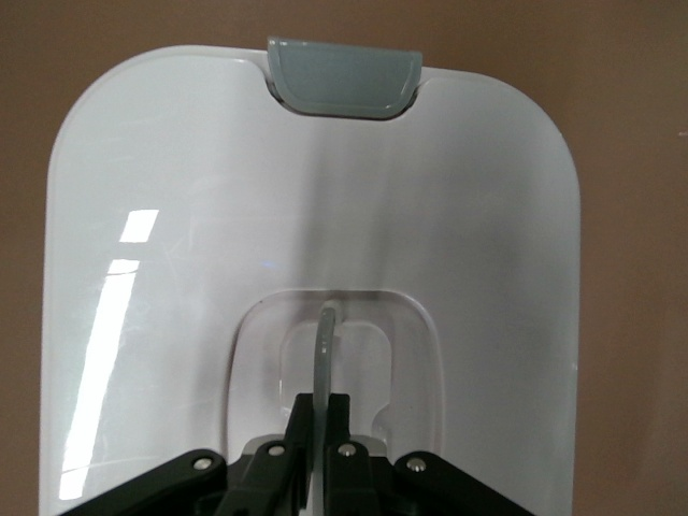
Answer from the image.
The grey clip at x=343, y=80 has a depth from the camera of 17.9 centimetres.
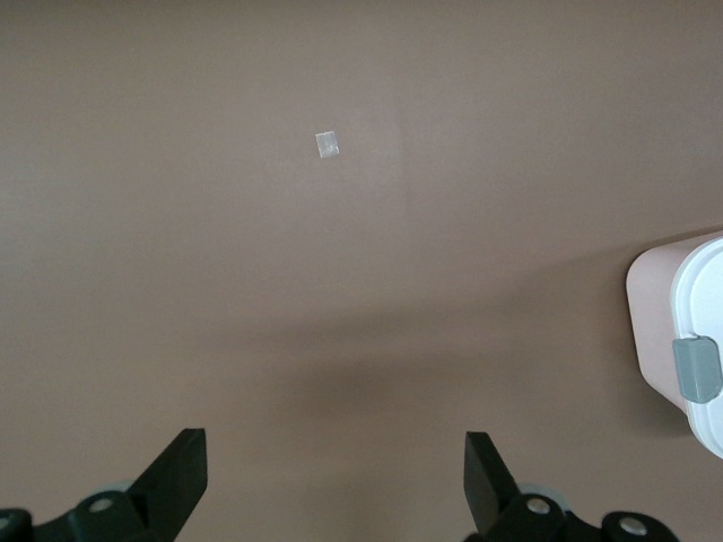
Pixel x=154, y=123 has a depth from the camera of 54.8 centimetres.
